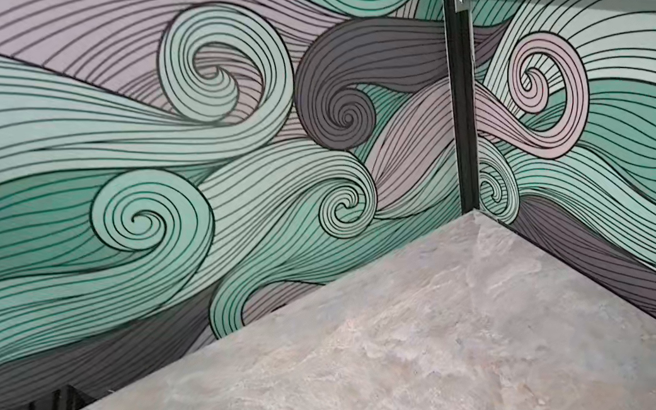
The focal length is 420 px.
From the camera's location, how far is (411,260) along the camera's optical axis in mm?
746

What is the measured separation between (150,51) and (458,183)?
0.55 meters

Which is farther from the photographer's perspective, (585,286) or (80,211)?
(80,211)

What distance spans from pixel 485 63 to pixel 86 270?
67.0 centimetres

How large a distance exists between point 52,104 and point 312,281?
42.2 centimetres

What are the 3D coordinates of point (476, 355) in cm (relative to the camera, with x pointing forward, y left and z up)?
(53.1, -20.0, -19.1)

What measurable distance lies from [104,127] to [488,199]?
0.63 m

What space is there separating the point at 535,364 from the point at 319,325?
0.33 meters

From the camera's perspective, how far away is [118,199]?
0.66 metres

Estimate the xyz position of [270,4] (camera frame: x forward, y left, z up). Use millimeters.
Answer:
(645, 66, 249)

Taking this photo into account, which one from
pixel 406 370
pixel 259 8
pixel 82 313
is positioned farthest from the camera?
pixel 82 313

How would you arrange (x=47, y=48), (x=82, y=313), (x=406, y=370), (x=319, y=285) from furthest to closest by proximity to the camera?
1. (x=319, y=285)
2. (x=82, y=313)
3. (x=47, y=48)
4. (x=406, y=370)

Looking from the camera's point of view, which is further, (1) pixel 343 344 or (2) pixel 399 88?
(2) pixel 399 88

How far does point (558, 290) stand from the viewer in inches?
23.00

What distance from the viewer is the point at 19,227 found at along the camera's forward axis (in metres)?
0.64

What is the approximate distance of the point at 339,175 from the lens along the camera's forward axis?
2.498 ft

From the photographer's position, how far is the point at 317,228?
0.78 m

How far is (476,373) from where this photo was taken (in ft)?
1.67

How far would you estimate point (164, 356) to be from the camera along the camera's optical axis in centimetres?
75.7

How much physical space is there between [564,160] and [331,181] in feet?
1.27

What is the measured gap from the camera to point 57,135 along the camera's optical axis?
0.62 metres

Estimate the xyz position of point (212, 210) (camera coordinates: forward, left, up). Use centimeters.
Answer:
(70.9, 16.4, -1.2)

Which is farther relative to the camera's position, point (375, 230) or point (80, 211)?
point (375, 230)
